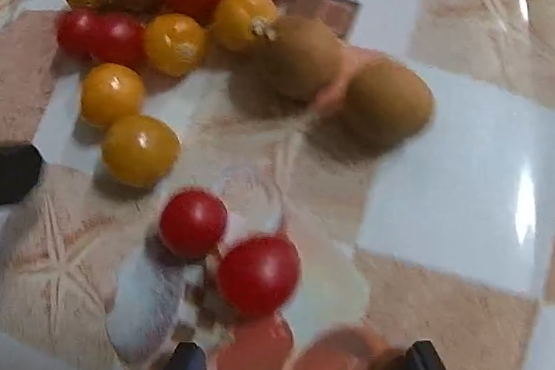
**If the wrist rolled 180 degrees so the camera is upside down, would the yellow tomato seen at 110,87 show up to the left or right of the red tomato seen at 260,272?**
right

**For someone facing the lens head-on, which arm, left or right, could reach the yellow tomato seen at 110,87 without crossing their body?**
right

